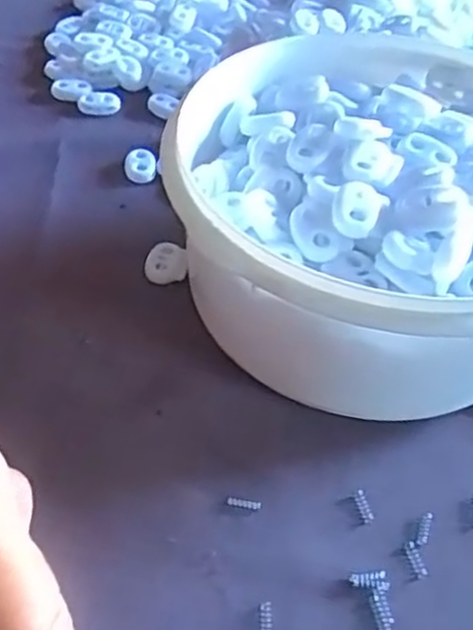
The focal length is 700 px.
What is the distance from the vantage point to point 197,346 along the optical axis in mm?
277

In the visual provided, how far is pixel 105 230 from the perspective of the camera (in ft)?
1.07

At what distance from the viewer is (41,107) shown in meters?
0.39

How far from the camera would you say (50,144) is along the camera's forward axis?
36.2 cm

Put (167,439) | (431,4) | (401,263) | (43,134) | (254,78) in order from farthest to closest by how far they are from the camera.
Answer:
1. (431,4)
2. (43,134)
3. (254,78)
4. (167,439)
5. (401,263)

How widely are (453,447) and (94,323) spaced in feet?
0.49

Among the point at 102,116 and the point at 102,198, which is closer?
the point at 102,198

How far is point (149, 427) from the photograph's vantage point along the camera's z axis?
253 mm

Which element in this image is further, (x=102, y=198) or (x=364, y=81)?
(x=102, y=198)

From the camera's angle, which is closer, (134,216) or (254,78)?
(254,78)

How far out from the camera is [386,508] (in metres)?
0.24

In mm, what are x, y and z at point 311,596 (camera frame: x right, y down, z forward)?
(23, 89, 218)

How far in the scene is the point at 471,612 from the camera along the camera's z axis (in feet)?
0.71

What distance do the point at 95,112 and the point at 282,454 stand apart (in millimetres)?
228

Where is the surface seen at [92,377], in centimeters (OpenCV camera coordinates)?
(-5.5, 2.4, 26.7)

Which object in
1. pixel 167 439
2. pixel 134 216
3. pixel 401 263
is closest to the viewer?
pixel 401 263

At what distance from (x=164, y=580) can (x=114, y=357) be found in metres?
0.09

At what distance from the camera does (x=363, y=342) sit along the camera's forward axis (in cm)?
21.5

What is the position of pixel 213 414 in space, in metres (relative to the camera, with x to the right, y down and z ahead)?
(-0.008, 0.037, 0.258)

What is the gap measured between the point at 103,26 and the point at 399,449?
31.2 cm

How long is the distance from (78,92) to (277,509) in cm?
26.4

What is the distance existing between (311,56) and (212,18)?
0.16 metres

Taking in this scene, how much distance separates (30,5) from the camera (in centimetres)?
46.4
